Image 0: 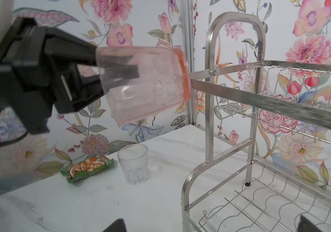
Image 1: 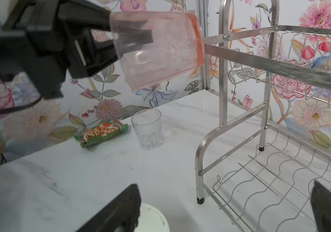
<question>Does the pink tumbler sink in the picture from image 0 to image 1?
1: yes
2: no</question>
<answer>2</answer>
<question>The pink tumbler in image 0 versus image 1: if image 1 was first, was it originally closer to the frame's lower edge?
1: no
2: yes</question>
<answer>1</answer>
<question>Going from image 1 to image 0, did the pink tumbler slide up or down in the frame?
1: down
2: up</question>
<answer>1</answer>
